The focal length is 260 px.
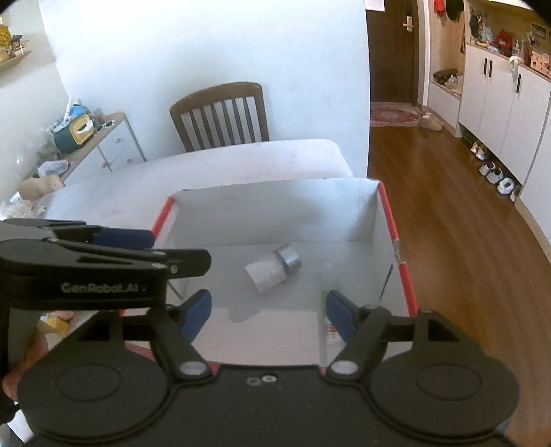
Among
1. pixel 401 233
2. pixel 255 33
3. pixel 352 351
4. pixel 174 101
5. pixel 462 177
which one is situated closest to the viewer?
pixel 352 351

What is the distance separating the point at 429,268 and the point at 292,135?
0.984m

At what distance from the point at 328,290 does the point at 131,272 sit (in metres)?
0.257

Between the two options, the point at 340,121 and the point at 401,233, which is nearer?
the point at 340,121

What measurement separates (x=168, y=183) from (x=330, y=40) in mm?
951

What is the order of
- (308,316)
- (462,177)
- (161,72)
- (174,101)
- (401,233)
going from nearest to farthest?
(308,316)
(161,72)
(174,101)
(401,233)
(462,177)

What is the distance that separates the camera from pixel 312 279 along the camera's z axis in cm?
32.9

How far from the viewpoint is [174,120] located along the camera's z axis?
3.546ft

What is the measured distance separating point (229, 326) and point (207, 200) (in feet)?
0.545

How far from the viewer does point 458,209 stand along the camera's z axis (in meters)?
1.315

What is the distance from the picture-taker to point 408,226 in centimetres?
130.9

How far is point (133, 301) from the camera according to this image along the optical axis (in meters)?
0.105

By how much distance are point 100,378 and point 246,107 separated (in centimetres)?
127.5

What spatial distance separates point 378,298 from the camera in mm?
293

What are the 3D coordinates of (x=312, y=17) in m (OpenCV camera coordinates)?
(0.183, -0.940, 0.791)

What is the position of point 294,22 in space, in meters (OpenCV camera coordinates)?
(0.104, -0.921, 0.816)

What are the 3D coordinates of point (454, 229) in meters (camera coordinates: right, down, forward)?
(1.084, -0.039, 1.228)

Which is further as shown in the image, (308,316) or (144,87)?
(144,87)

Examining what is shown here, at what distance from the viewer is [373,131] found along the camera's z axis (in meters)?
2.064

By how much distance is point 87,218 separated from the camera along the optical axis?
54.4 cm

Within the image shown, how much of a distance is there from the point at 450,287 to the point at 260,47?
4.702 ft

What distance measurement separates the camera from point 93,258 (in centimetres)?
9.7

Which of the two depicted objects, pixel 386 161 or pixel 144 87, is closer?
pixel 144 87
